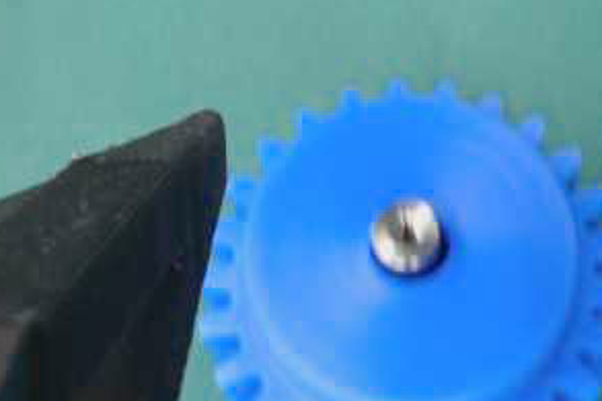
Query: Can you estimate how wide the silvery shaft actually is?
Result: About 0.012 m.
Query: What is the Euclidean distance between the silvery shaft at (407, 237) and the medium gear at (416, 299)?
Result: About 0.011 m.
Query: What depth does the camera see the silvery shaft at?
Result: About 0.228 m.
